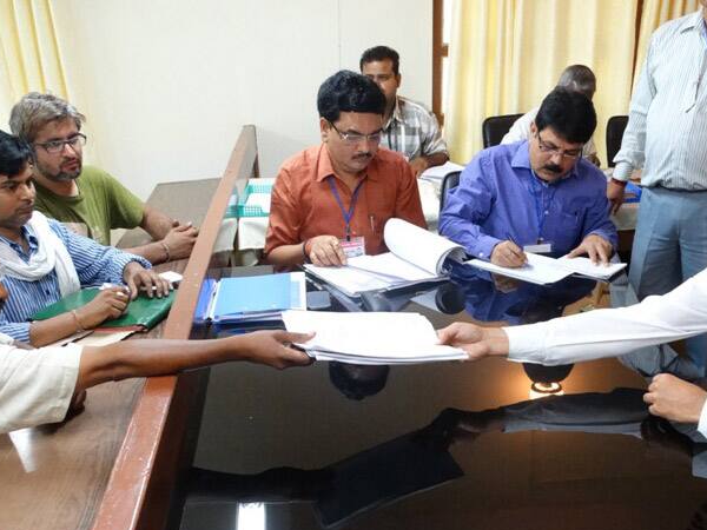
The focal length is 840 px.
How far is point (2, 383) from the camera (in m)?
1.25
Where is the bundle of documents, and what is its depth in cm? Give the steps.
Pixel: (371, 337)
Edge pixels: (284, 325), (466, 353)
Apparent size = √((466 - 284)² + (353 - 325)²) = 184 px
True size ≈ 33.7 cm
Depth = focal length · true size / apparent size = 840 · 33.7 / 184 = 153.8 cm
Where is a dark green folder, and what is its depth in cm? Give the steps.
Pixel: (127, 319)
Edge pixels: (34, 312), (167, 311)
Apparent size = √((167 - 34)² + (312 - 311)²) = 133 px
True size ≈ 28.9 cm
Depth = focal length · true size / apparent size = 840 · 28.9 / 133 = 182.5 cm
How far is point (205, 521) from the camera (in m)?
1.16
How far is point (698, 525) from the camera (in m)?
1.15
